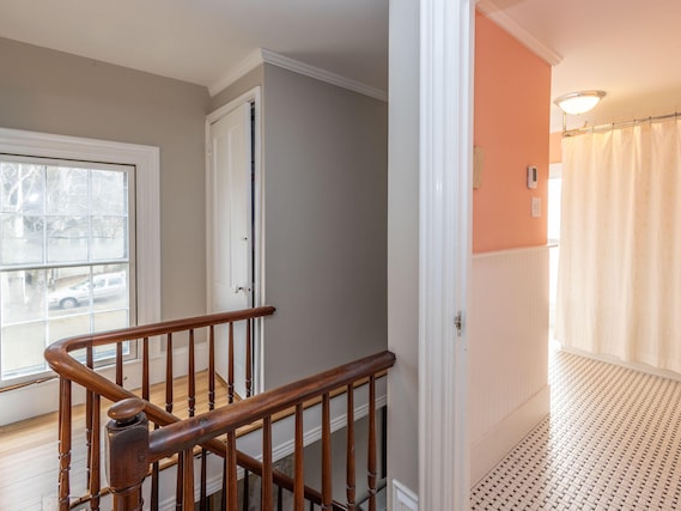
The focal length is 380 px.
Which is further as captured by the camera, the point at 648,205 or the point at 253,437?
the point at 648,205

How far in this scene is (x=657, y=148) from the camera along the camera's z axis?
2920 mm

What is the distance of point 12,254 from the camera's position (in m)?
2.43

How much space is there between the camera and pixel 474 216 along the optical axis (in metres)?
1.79

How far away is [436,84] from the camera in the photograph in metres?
1.23

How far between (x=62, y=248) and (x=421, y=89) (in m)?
2.56

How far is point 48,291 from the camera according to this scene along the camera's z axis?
8.41ft

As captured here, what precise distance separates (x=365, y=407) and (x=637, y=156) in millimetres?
3005

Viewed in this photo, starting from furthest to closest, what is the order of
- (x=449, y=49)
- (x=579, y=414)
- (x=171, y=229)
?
(x=171, y=229) > (x=579, y=414) > (x=449, y=49)

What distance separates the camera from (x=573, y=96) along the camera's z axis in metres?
2.74

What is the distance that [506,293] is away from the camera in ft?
6.55

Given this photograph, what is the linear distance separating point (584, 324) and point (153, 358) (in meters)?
3.73

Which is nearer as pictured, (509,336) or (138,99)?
(509,336)

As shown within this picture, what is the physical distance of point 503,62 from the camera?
1918mm

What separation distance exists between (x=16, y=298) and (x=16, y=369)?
44cm

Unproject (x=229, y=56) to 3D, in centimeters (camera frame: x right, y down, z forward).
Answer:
(-71, -128, 246)

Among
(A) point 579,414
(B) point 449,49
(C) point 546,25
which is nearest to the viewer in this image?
(B) point 449,49

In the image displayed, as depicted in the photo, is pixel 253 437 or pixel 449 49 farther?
pixel 253 437

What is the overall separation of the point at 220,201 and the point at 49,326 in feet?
4.54

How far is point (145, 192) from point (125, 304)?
84 centimetres

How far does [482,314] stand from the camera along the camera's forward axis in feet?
6.04

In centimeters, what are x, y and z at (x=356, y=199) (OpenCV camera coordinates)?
(13, -44, 293)

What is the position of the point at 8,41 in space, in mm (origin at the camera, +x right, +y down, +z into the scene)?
(-1956, -1267, 2309)
